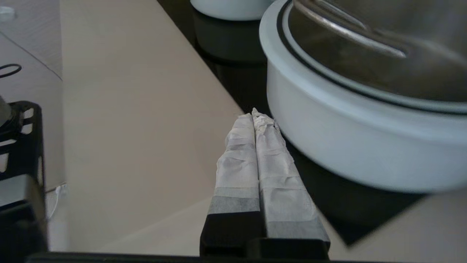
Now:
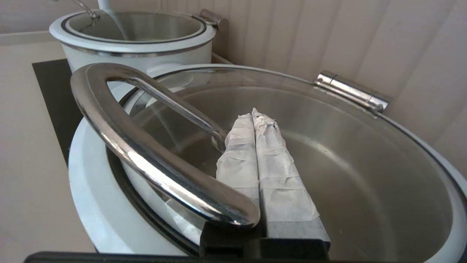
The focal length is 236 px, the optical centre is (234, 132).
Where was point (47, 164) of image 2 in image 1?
[191, 62]
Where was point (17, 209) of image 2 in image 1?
[183, 87]
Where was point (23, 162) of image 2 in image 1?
[174, 60]
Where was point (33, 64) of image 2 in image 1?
out of view
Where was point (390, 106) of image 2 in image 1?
out of view
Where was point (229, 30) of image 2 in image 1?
out of view
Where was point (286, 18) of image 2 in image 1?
out of view
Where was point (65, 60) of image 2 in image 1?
out of view
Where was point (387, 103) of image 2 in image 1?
out of view
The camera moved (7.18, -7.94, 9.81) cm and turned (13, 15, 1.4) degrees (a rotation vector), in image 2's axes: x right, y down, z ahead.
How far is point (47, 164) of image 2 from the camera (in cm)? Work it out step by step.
In image 1: (191, 62)
Lens distortion: small
Without the rotation = (191, 62) rotated by (-13, -15, -1.4) degrees = (124, 116)
Shift in x = 124 - 47 = 77 px
Pixels from centre = 124 - 234 = -110 px
Depth = (focal length × move right - pixels from centre × move ahead) / shift = (236 × 7.18 - (-110) × 9.81) / 77 = (1694.48 - (-1079.1)) / 77 = 2773.58 / 77 = 36.0 cm
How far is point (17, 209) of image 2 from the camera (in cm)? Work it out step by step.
In image 1: (183, 87)
Lens distortion: small
Without the rotation = (183, 87) rotated by (-13, -15, -1.4) degrees = (114, 142)
Shift in x = 114 - 17 = 97 px
Pixels from centre = 114 - 234 = -120 px
Depth = (focal length × move right - pixels from centre × move ahead) / shift = (236 × 7.18 - (-120) × 9.81) / 97 = (1694.48 - (-1177.2)) / 97 = 2871.68 / 97 = 29.6 cm
